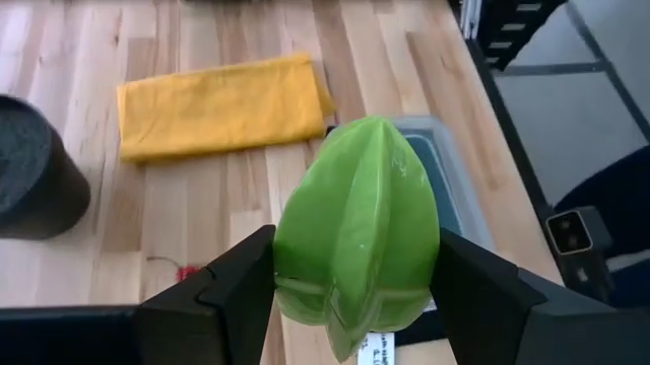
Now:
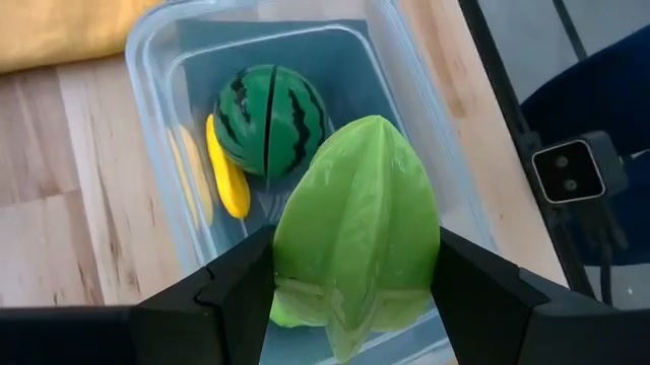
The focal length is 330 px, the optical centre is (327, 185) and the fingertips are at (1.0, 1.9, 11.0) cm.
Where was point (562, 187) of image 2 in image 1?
[567, 242]
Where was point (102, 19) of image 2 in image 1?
[290, 120]
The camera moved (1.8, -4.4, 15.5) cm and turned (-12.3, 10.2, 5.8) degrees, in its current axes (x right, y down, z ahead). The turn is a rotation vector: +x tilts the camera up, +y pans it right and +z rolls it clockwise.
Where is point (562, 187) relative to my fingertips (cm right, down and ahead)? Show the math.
Match in image 1: (567, 242)
Lens distortion: small
With the camera's turn undone = (567, 242) rotated by (12.3, -10.2, -5.8) degrees = (486, 149)
Shift in x = 486 - 562 = -76 px
Pixels from centre = 486 - 327 = 159 px
Depth = (focal length * move right - pixels from centre * move ahead) / shift = (330 * 1.8 - 159 * 15.5) / (-76) = (594 - 2464.5) / (-76) = -1870.5 / (-76) = 24.6 cm
Right of the camera ≈ 17.7 cm
Down from the camera ≈ 0.1 cm
From the fingertips = (right, down, depth) - fingertips = (17.7, 0.1, 24.6) - (1.0, 1.9, 11.0) = (16.7, -1.8, 13.6) cm
Between the fingers? no
